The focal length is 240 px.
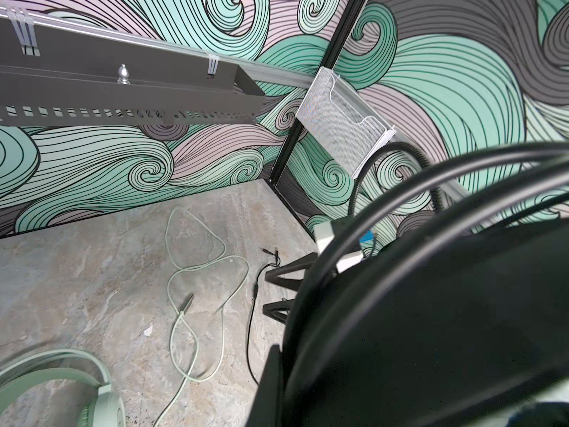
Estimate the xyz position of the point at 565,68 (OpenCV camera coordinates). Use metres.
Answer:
(0.520, -0.250, 0.445)

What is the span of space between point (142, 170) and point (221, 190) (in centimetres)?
25.9

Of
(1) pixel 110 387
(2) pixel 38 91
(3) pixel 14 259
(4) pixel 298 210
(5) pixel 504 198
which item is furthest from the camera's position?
(4) pixel 298 210

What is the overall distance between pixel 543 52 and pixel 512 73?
0.153 feet

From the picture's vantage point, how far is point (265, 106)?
0.748m

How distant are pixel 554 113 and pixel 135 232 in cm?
94.7

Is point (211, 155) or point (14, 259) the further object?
point (211, 155)

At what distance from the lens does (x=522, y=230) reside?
7.1cm

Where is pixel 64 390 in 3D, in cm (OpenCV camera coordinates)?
(-36.9, 27.6, 39.6)

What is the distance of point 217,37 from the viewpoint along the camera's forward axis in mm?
521

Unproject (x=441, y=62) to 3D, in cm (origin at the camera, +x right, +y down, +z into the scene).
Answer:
(37.0, -33.2, 56.8)

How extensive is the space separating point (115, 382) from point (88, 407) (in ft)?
0.315

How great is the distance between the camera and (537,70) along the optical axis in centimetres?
46.9

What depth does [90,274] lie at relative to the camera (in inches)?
20.40

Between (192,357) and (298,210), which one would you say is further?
(298,210)

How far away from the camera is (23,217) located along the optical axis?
51.9 cm

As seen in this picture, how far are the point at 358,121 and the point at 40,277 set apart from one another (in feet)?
2.599

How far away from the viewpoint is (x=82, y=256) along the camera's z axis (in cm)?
53.5

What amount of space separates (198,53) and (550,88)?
688 mm

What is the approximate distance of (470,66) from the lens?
535 mm

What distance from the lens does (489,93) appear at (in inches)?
20.52

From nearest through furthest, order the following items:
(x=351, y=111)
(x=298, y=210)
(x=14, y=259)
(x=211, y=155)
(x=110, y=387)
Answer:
(x=110, y=387) → (x=14, y=259) → (x=351, y=111) → (x=211, y=155) → (x=298, y=210)
